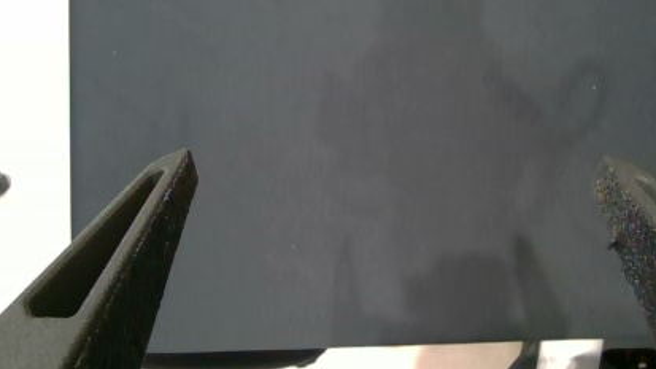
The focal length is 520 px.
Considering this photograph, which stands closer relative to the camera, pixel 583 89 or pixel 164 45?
pixel 583 89

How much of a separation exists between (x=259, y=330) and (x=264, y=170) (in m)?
0.101

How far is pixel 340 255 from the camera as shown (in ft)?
1.048

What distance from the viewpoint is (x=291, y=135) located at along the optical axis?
1.095ft

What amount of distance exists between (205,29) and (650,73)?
280 millimetres

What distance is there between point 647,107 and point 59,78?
1.283ft

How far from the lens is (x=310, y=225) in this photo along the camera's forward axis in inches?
12.82

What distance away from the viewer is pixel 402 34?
1.058 feet

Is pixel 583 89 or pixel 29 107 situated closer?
pixel 583 89

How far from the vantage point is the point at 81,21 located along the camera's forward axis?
0.377 m

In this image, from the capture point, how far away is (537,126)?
298 mm

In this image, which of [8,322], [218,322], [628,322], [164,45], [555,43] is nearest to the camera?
[8,322]

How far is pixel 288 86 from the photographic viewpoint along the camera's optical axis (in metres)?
0.337

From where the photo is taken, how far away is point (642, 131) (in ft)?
0.931

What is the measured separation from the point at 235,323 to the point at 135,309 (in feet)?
0.826

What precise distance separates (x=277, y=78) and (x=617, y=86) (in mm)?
207

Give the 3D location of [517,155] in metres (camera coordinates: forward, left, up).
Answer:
(0.299, -0.112, 0.017)

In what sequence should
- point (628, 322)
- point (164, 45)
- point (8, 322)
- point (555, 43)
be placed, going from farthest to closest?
1. point (164, 45)
2. point (555, 43)
3. point (628, 322)
4. point (8, 322)

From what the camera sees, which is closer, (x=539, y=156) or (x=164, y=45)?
(x=539, y=156)

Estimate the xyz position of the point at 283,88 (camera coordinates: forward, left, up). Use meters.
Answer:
(0.338, 0.028, 0.063)

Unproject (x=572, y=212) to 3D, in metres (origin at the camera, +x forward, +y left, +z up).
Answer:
(0.289, -0.141, -0.016)

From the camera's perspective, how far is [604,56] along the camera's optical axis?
0.959ft

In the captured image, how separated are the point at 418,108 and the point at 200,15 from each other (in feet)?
0.536
